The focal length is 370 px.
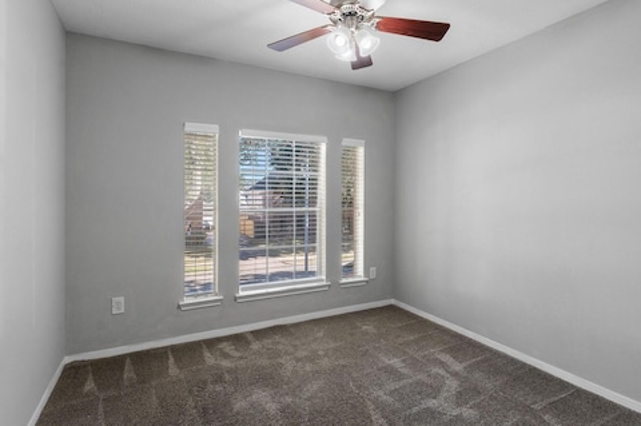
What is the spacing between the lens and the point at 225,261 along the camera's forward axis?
357 centimetres

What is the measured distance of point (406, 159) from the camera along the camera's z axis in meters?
4.25

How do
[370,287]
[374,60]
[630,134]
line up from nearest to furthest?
[630,134]
[374,60]
[370,287]

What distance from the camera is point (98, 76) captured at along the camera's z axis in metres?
3.02

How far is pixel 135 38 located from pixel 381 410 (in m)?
3.32

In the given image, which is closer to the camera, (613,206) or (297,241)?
(613,206)

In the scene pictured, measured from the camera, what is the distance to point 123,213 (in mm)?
3171

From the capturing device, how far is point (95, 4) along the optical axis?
250 cm

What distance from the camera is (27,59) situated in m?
2.03

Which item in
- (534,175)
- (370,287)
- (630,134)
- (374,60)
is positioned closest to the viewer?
(630,134)

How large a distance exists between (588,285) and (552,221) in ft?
1.65

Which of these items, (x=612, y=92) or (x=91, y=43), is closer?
(x=612, y=92)

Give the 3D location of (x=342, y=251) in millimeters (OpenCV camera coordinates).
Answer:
(257, 427, 4217)

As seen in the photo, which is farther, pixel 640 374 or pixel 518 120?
pixel 518 120

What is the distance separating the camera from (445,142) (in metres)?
3.71

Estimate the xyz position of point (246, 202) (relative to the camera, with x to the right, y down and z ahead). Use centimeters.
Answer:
(-72, -11, 366)

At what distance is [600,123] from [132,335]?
3936 millimetres

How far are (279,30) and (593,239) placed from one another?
2736 mm

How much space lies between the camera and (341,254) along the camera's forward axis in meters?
4.20

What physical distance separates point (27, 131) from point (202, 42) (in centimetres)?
154

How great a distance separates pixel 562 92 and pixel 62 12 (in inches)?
144

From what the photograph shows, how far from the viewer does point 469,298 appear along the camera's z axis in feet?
11.5

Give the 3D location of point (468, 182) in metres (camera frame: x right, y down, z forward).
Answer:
(1.41, -0.30, 3.47)
